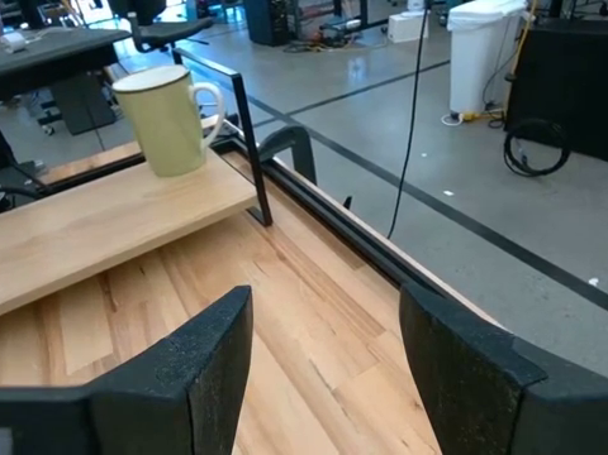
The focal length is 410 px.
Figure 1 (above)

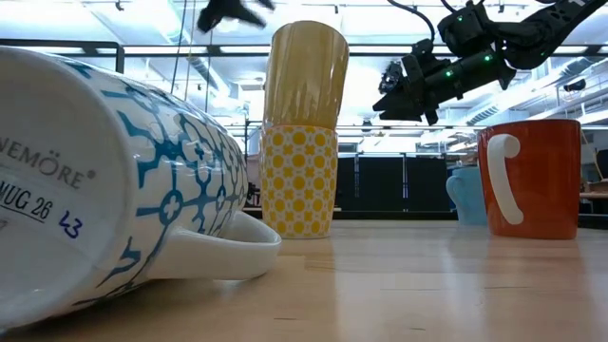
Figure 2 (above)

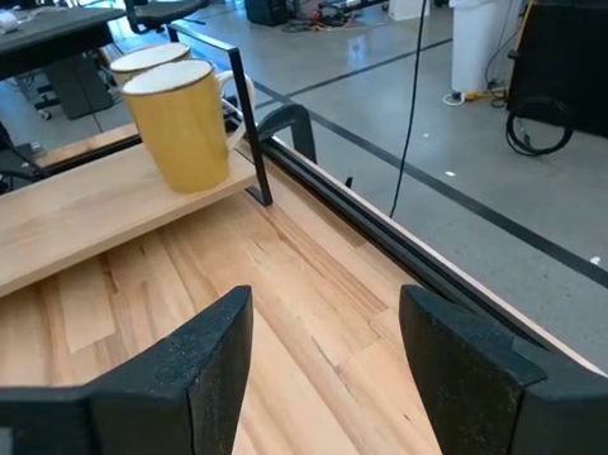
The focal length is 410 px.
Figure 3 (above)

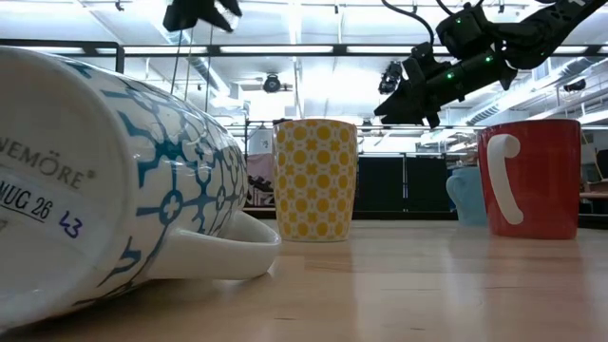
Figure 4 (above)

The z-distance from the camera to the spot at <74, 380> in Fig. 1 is thirty-five centimetres.
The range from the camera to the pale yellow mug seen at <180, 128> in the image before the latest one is forty centimetres.
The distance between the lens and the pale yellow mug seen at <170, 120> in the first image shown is forty-eight centimetres.
